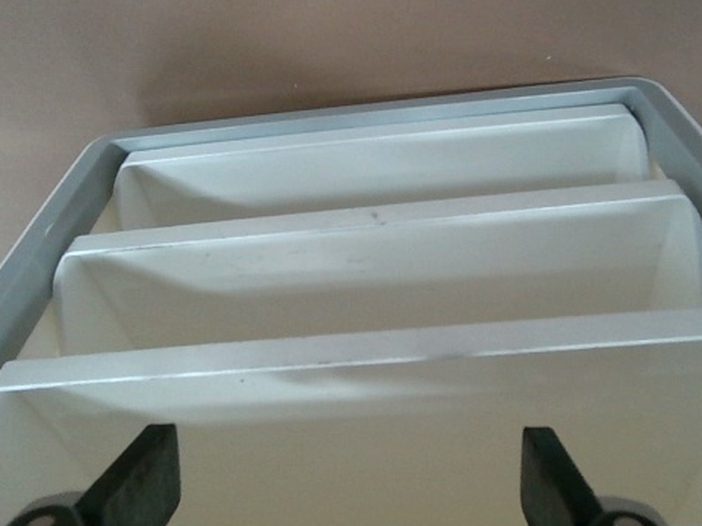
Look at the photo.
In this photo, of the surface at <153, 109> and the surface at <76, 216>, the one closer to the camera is the surface at <76, 216>.
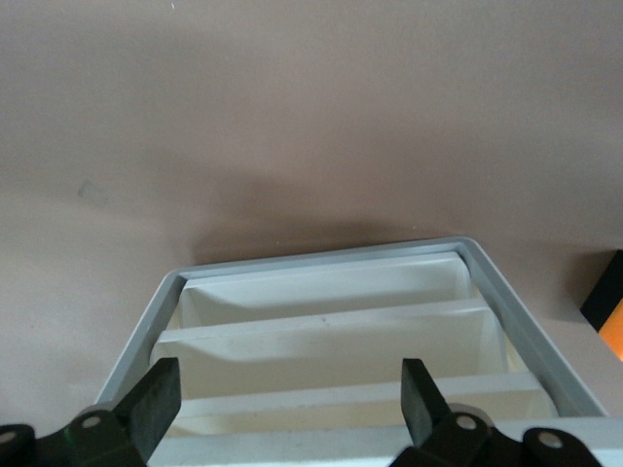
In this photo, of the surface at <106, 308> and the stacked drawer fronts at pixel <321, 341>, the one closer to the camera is the stacked drawer fronts at pixel <321, 341>.
